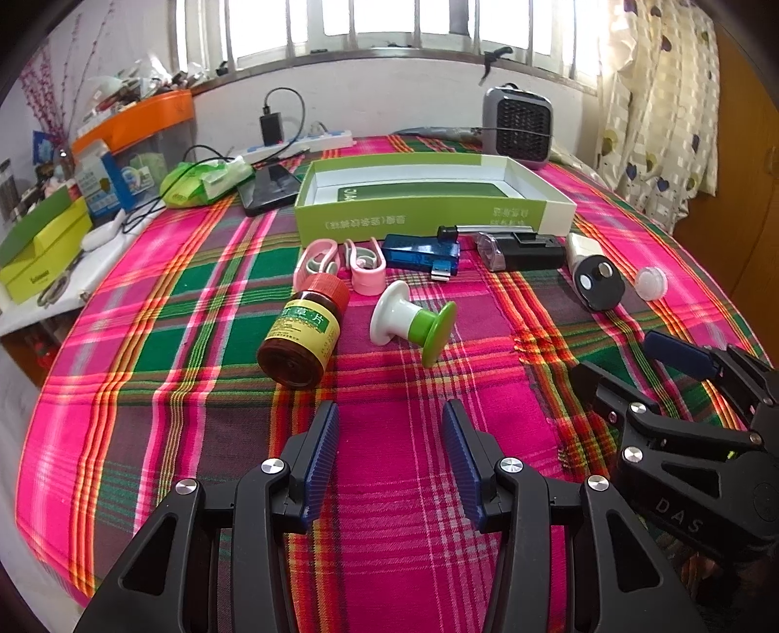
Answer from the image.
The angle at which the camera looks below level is 44 deg.
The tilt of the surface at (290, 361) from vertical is 4 deg.
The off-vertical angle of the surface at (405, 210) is 1 deg.
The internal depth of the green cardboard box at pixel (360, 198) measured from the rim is 3.3 cm.
